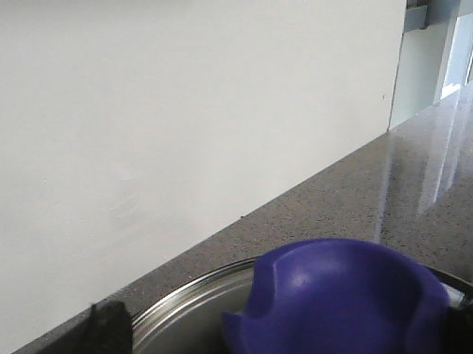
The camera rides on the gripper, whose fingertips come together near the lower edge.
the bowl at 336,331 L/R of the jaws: right
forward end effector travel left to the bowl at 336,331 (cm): 0.8
